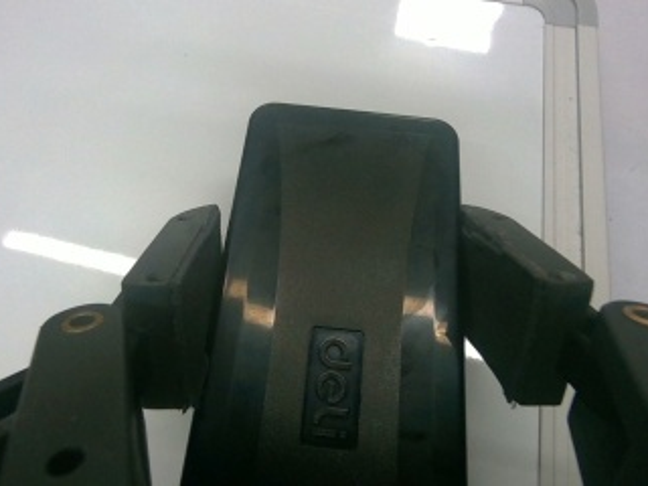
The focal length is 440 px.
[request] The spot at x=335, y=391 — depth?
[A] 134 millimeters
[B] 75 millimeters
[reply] [B] 75 millimeters
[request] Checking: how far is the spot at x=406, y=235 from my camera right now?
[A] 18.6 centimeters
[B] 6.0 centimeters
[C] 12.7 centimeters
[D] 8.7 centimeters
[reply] [D] 8.7 centimeters
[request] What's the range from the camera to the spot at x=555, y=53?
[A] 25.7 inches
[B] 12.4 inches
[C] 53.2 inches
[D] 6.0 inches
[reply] [D] 6.0 inches
